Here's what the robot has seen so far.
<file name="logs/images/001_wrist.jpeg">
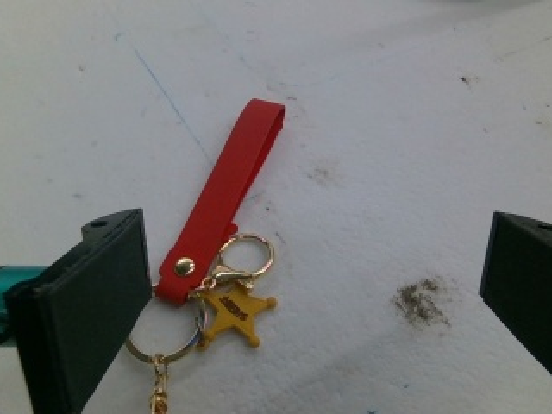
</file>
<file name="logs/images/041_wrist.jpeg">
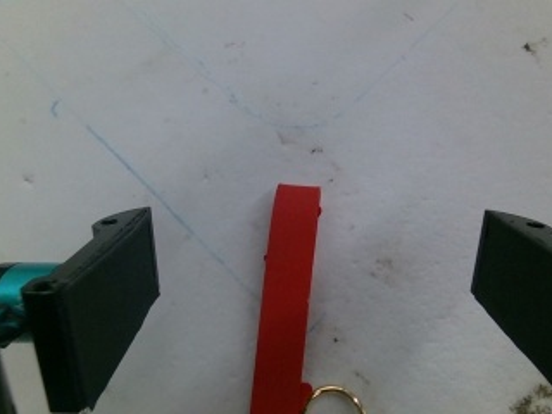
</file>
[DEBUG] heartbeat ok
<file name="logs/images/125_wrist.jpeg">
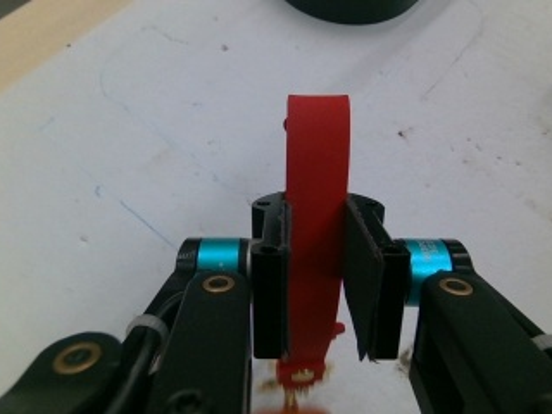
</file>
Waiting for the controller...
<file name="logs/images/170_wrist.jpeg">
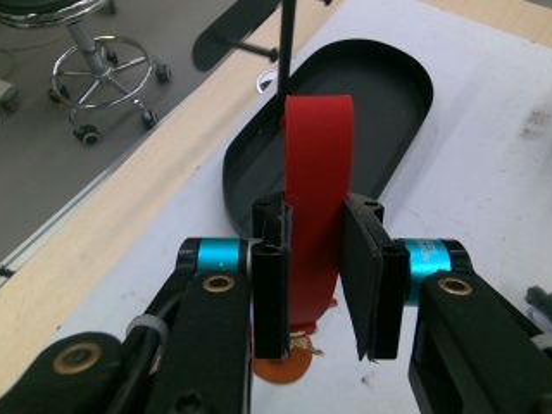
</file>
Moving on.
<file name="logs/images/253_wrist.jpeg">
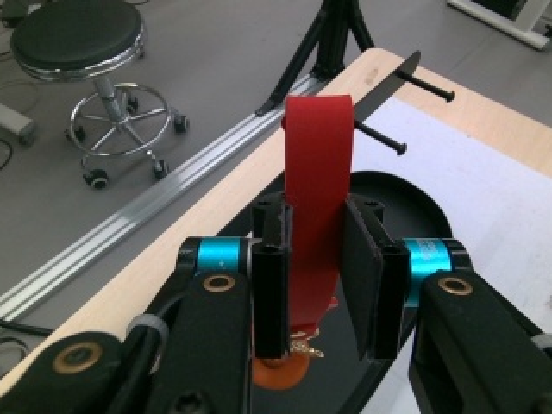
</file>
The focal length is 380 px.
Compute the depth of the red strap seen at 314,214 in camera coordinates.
4.0 inches.
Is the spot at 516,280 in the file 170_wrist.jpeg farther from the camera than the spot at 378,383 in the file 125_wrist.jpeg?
Yes.
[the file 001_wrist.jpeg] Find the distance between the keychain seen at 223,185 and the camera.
6.6 inches.
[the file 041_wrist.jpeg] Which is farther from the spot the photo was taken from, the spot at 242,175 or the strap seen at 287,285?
The spot at 242,175.
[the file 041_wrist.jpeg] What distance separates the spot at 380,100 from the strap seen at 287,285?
3.7 inches.
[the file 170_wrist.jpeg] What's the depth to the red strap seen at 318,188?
3.7 inches.
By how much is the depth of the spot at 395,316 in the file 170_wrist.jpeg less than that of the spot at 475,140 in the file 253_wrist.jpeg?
16.6 inches.
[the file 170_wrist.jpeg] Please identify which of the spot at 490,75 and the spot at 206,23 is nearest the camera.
The spot at 490,75.
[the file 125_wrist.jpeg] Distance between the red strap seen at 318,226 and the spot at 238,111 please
7.8 inches.
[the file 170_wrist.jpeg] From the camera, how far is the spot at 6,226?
42.6 inches.
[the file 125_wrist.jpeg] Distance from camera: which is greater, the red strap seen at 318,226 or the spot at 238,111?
The spot at 238,111.
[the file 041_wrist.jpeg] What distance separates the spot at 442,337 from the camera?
5.6 inches.
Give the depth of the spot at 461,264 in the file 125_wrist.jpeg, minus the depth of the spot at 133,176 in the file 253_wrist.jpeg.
-45.2 inches.
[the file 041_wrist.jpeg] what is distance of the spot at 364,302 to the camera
5.7 inches.
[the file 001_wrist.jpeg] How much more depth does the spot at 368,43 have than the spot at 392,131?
1.7 inches.
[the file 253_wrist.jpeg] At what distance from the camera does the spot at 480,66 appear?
62.5 inches.
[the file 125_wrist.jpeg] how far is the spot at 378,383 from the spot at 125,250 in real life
6.8 inches.
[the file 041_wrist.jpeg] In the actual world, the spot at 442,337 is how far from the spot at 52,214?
6.4 inches.
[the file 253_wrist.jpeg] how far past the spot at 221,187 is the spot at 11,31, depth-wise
45.2 inches.
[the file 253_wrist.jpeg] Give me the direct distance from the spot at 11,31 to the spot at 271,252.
81.7 inches.
